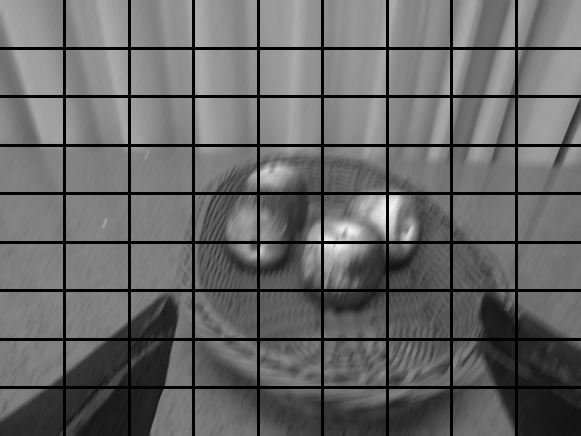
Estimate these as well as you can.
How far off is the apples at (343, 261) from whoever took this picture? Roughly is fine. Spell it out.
Two hundred sixty-nine millimetres.
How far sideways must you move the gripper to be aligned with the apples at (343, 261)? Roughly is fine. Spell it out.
Right thirty-one millimetres.
